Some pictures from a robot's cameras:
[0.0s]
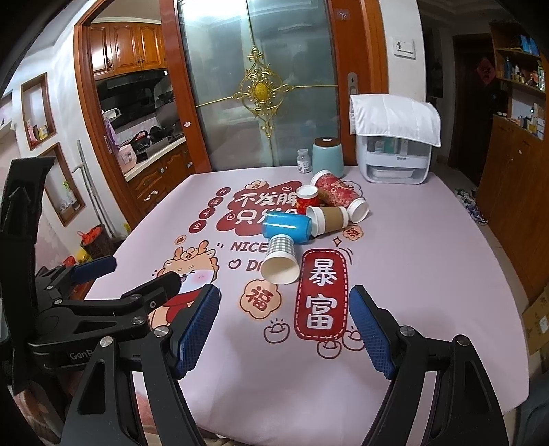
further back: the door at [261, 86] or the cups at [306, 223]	The door.
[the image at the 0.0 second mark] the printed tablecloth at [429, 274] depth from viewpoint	36.7 centimeters.
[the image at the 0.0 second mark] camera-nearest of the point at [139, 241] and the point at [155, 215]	The point at [139, 241].
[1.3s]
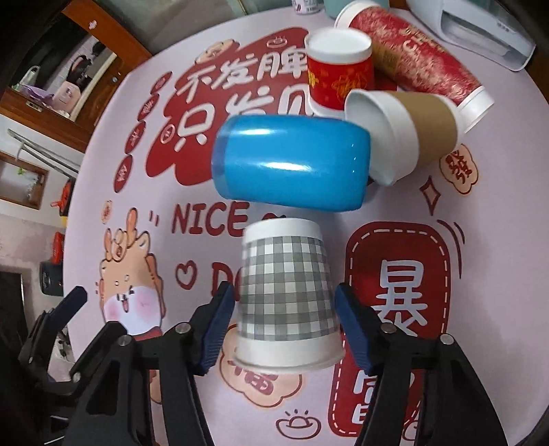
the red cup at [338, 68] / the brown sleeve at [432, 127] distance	8.0 centimeters.
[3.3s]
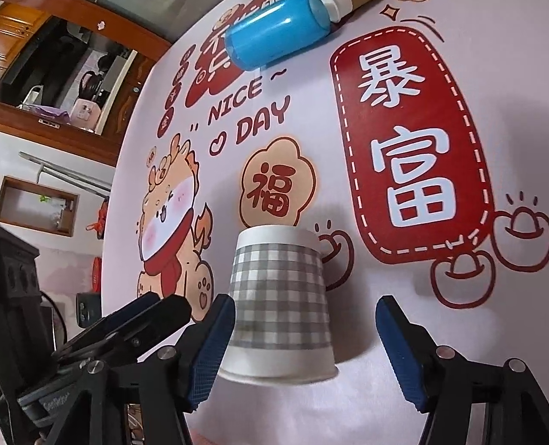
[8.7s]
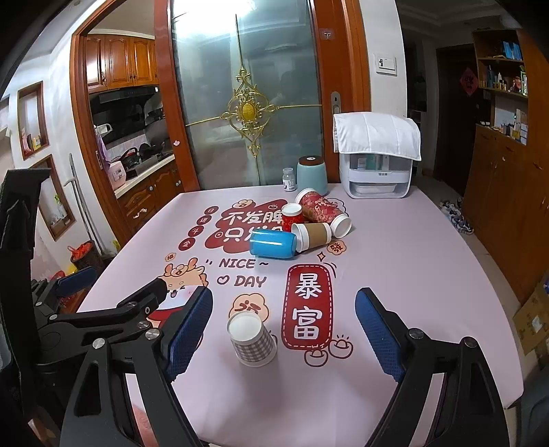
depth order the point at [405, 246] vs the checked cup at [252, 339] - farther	The point at [405, 246].
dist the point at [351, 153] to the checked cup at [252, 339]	57.8 centimeters.
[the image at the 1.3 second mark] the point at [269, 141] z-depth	12.2 centimeters.
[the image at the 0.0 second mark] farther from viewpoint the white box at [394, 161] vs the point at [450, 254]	The white box at [394, 161].
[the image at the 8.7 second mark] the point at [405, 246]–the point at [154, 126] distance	267.8 centimeters.
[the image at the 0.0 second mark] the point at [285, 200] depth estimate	64.8 centimeters.
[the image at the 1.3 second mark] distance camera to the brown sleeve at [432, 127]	10.1 centimeters.
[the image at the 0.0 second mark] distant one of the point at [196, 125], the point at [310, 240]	The point at [196, 125].
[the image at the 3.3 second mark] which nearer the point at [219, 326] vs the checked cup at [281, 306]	The point at [219, 326].
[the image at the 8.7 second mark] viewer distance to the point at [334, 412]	22.4 centimeters.
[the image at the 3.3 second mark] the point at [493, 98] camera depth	11.7 centimeters.
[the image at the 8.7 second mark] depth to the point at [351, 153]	59.9 centimeters.
